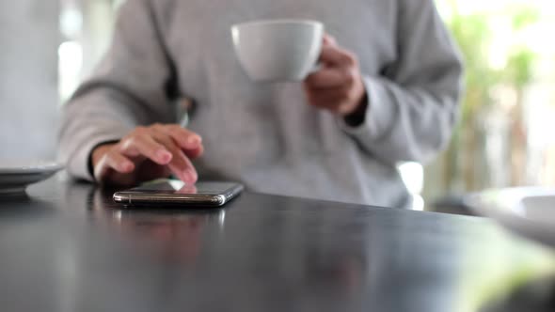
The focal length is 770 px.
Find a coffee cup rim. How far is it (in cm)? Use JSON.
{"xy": [279, 22], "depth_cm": 74.9}
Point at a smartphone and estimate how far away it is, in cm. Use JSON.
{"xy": [180, 194], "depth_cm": 59.3}
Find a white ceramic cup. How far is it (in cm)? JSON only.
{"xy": [277, 48], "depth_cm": 75.8}
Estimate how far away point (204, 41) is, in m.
0.99
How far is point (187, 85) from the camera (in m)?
1.01
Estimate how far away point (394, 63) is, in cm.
104.1
